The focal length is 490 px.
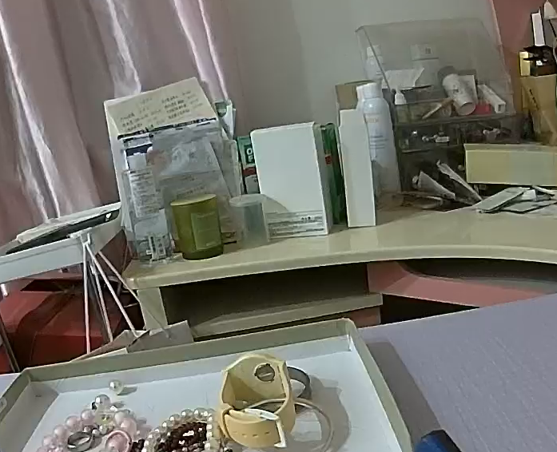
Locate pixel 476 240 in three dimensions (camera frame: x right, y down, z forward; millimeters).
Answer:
(296, 14, 695)

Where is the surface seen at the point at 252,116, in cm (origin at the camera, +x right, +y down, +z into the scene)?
(-5.4, -25.3, 111.4)

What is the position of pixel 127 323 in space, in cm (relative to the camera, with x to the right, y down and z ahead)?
(-24.0, 15.3, 75.0)

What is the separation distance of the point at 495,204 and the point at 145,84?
2.539 feet

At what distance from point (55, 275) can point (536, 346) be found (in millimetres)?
882

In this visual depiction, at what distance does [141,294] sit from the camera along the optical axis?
28.60 inches

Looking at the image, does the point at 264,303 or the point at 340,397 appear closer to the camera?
the point at 340,397

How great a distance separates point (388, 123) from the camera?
3.218ft

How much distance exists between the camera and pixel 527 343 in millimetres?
364

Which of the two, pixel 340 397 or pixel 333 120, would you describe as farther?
pixel 333 120

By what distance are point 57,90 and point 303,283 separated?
26.62 inches

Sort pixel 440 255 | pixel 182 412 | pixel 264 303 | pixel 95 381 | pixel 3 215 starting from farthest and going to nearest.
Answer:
pixel 3 215 > pixel 264 303 > pixel 440 255 > pixel 95 381 > pixel 182 412

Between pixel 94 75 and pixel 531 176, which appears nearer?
pixel 531 176

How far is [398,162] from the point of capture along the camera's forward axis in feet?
3.27

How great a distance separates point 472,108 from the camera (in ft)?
3.33

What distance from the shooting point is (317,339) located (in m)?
0.40

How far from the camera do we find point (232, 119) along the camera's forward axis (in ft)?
2.98

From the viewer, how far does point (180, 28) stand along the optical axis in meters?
1.04

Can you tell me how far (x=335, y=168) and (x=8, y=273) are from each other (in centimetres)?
57.0

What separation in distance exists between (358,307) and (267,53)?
622mm

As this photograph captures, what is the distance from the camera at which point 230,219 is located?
0.82m

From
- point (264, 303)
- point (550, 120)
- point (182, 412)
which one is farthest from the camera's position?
point (550, 120)

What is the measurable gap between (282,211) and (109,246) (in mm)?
292
